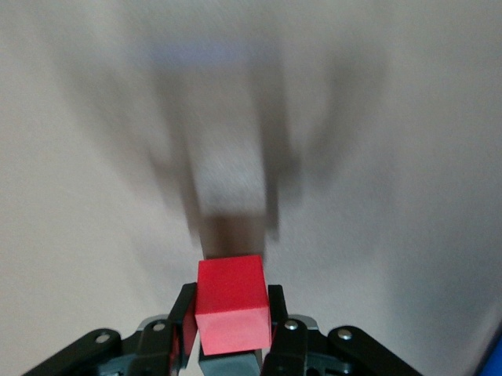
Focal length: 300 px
Width across the red cube, please. Report lengths in cm. Roughly is fine. Reply in plain English.
My estimate is 3 cm.

What depth would a depth sensor at the camera report for the red cube (cm)? Roughly is fine. Reply in plain English.
Approximately 14 cm.

